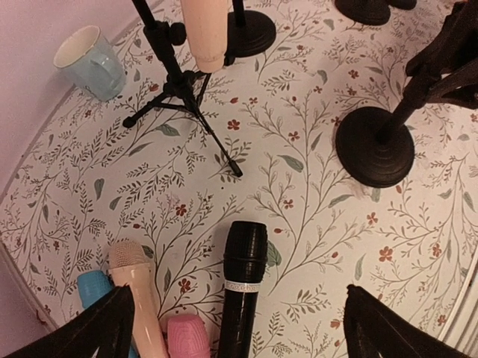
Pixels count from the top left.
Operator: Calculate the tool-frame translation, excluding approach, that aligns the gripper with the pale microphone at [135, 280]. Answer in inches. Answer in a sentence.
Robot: Aligning the claw with the pale microphone at [135, 280] in gripper coordinates takes 4.3 inches to the left and 4.7 inches down.
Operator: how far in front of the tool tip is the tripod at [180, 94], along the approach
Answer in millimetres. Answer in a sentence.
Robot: Counting only the direction the gripper points, the tripod at [180, 94] is ahead of the jaw tips by 223 millimetres.
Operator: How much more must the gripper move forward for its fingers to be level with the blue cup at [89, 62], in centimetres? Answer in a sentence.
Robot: The forward distance from the fingertips along the approach axis to the blue cup at [89, 62] is 25.4 centimetres.
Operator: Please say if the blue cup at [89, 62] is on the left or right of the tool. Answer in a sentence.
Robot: To reach the blue cup at [89, 62], the hand has to go left.
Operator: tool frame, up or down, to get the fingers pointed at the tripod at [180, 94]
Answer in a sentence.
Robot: In the gripper frame, the vertical direction toward the tripod at [180, 94] is up.
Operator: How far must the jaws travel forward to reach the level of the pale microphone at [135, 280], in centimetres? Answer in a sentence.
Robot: Only counting the approach direction, the pale microphone at [135, 280] is forward of the fingertip plane by 10.9 centimetres.
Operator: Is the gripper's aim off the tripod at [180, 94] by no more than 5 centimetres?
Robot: no
